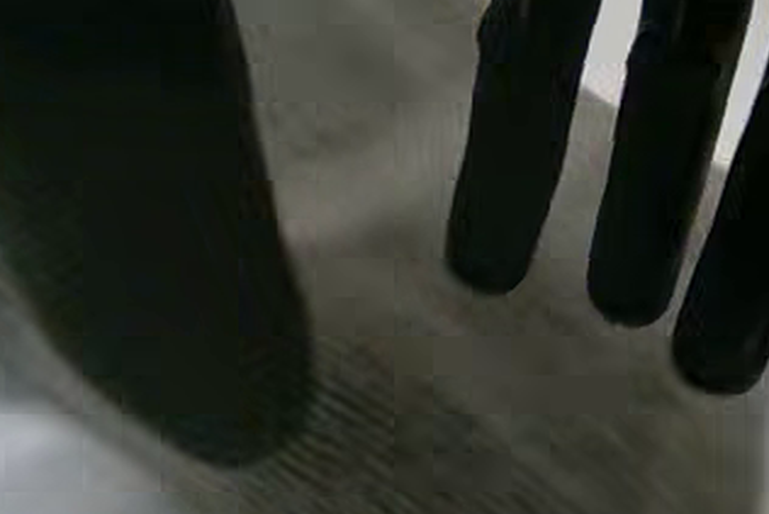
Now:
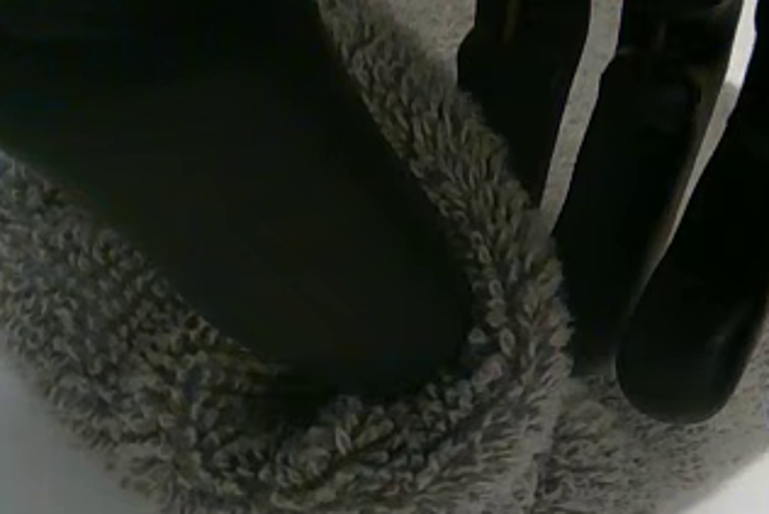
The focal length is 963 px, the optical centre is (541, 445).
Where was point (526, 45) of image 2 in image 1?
moved
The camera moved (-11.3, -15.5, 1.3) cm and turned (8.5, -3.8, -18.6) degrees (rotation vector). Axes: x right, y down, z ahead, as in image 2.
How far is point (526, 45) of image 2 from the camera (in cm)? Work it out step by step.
Same point in image 1: it moved, so can't triangulate
Depth by eye ≈ 14.6 cm
